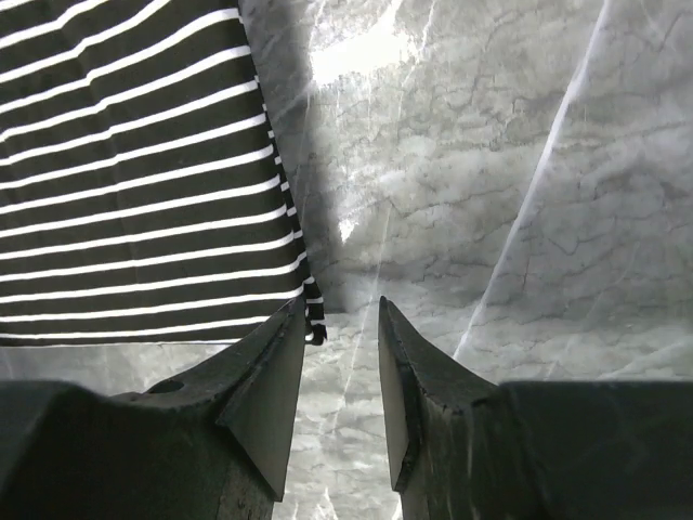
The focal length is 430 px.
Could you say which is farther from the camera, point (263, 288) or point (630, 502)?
point (263, 288)

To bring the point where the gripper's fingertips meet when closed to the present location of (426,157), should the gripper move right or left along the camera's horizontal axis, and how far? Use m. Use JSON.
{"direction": "right", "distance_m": 0.029}

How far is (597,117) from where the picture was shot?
0.12m

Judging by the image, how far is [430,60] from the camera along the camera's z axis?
0.13 m

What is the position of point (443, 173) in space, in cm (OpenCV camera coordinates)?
(3.0, -2.8, 14.3)

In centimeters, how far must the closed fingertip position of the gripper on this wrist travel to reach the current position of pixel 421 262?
3.5

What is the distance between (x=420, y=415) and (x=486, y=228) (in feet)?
0.32

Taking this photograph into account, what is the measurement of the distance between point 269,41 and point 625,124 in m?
0.12

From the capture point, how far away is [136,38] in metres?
0.13

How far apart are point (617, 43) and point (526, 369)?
112 mm

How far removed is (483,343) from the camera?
16.3cm

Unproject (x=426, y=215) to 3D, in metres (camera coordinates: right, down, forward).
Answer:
(0.025, -0.015, 0.150)

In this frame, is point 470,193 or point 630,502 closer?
point 630,502

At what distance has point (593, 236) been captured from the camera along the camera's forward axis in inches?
5.38

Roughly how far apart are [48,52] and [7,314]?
125mm

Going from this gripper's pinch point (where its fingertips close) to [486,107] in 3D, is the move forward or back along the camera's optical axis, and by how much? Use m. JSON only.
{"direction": "back", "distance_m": 0.018}

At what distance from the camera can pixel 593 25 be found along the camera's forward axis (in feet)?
0.38

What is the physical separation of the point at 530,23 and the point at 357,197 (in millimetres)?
75

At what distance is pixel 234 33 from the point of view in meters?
0.12

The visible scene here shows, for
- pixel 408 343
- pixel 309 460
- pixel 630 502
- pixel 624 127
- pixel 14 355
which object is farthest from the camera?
pixel 14 355

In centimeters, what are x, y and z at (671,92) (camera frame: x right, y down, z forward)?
(8.7, -4.6, 11.6)

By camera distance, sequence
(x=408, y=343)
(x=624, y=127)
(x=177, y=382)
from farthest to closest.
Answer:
1. (x=624, y=127)
2. (x=408, y=343)
3. (x=177, y=382)

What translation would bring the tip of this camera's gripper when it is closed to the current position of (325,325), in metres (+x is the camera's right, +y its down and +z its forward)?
(-0.007, 0.009, 0.023)

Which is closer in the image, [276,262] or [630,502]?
[630,502]

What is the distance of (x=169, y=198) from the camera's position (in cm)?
15.2

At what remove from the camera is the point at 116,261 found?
17.0 cm

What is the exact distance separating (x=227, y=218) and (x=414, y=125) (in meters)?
0.07
